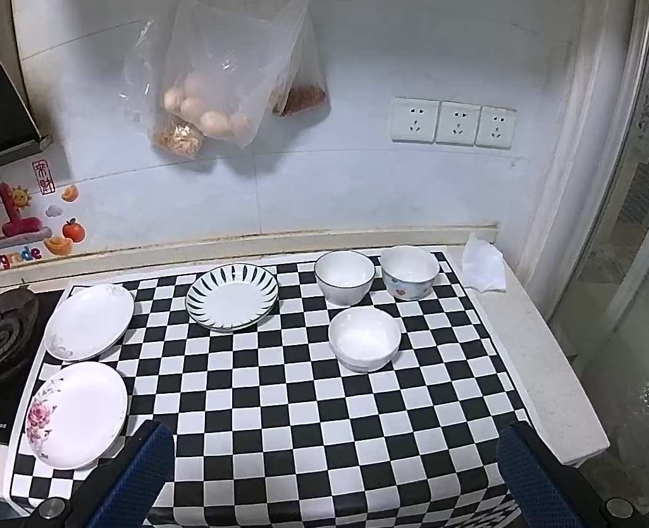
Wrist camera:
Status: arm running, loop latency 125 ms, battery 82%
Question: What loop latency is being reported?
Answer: 125 ms

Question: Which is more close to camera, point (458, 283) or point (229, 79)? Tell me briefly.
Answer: Should be point (229, 79).

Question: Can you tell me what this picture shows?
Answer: A kitchen counter with plates and bowls set out on a patterned cloth, with plastic bags of food hanging on the wall behind and a gripper's fingers at the bottom edge.

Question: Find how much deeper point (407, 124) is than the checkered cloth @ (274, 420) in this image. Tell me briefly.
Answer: 17.9 cm farther.

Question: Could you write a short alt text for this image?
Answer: Three plates and three bowls on a checkered cloth in a kitchen.

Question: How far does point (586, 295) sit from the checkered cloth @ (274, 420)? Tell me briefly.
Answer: Straight line: 67.5 cm.

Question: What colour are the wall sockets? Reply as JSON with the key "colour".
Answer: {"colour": "white"}

